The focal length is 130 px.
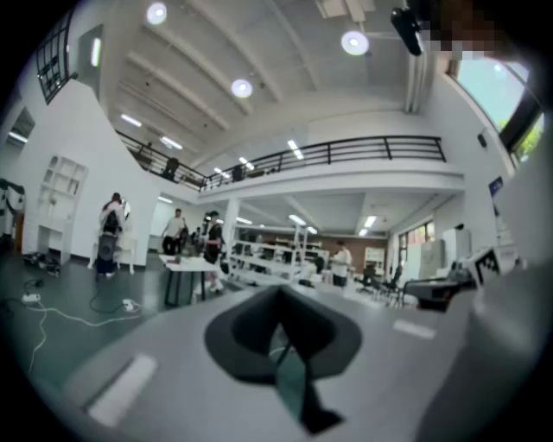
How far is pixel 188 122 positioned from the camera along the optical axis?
4.228 meters

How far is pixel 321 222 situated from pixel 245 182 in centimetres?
371.0

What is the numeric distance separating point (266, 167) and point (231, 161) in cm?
468.0

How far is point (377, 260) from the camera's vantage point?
5.137m

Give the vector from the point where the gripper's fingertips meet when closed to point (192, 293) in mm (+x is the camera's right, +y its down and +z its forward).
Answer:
(-1358, 1095, 1566)

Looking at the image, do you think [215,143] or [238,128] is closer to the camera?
[238,128]

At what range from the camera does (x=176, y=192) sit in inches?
154.65

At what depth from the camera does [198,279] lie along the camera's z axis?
96.83 inches

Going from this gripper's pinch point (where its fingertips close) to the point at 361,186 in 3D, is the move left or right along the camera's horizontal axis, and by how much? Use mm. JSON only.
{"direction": "right", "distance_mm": 1381}

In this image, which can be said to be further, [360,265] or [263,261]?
[360,265]

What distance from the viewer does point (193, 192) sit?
4.516 m

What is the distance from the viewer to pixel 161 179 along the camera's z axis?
339.5cm

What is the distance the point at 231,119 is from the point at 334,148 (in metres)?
4.779

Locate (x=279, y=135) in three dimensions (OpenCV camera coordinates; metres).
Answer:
(0.075, -3.715, 5.028)

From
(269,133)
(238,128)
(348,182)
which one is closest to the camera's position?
(348,182)

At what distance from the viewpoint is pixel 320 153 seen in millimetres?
2679

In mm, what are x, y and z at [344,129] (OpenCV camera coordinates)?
(1593, -2222, 2524)

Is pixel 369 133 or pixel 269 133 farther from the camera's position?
pixel 269 133

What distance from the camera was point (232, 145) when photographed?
4.566 metres

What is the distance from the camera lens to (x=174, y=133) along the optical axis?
4.629 metres

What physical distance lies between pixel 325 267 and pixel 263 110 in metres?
7.363

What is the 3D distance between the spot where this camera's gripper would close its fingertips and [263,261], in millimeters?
3179

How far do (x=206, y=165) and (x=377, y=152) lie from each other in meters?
8.380

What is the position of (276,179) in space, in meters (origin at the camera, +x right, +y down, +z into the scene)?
(-0.019, -0.918, 2.726)

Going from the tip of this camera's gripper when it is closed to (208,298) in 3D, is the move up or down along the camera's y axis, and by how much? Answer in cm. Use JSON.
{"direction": "down", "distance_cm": 132.8}

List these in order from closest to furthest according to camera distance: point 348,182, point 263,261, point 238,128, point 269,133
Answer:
point 348,182, point 263,261, point 269,133, point 238,128

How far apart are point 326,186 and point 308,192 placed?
0.376 m
